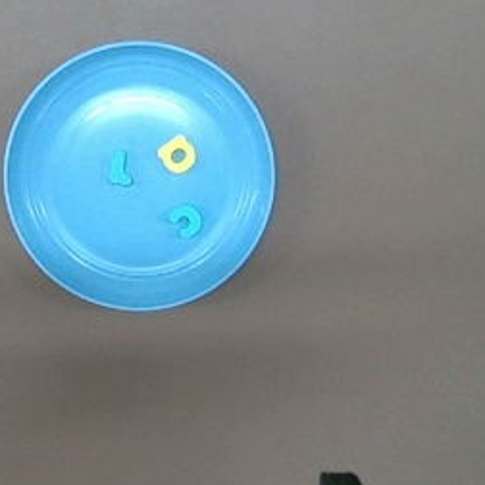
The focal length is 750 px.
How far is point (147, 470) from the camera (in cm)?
60.1
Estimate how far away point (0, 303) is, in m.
0.581
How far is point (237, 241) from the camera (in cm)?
55.8
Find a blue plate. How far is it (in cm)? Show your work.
Position in the image: (85, 237)
Edges: (2, 177), (276, 177)
Size in the image = 276 - 2 = 274 px
Real size ≈ 19.9 cm
Distance from the camera = focal length × real size / size in the image = 750 × 19.9 / 274 = 54.5 cm
